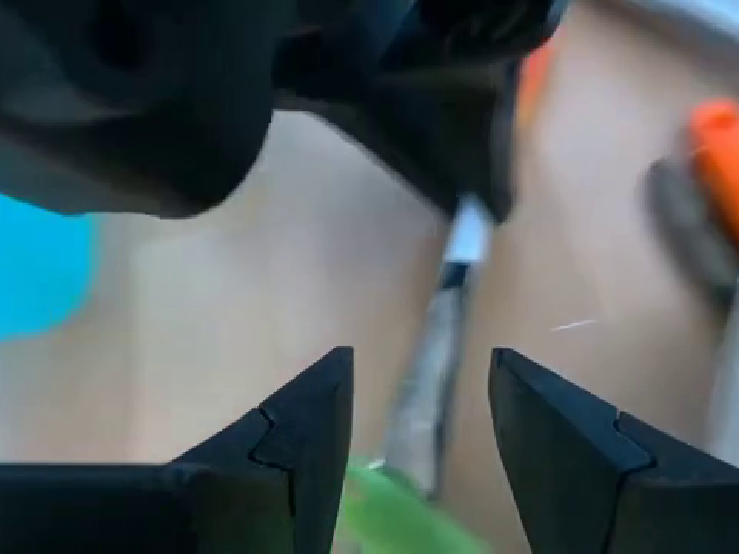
Operator: Need to know the nearer one: pixel x=290, y=462 or pixel x=373, y=183.
Robot: pixel x=290, y=462
Operator: Let me check the distance from pixel x=290, y=462 to pixel x=299, y=313. No need to be exact.
Robot: 10 cm
Operator: From this vantage point, how far off is pixel x=718, y=73? No need to be exact.
Robot: 16 cm
Operator: For this image, determine the depth of pixel x=299, y=313. No need to be exact.
Robot: 16 cm
Operator: Need depth of pixel x=687, y=283 from the camera. No need to be exact.
Robot: 14 cm
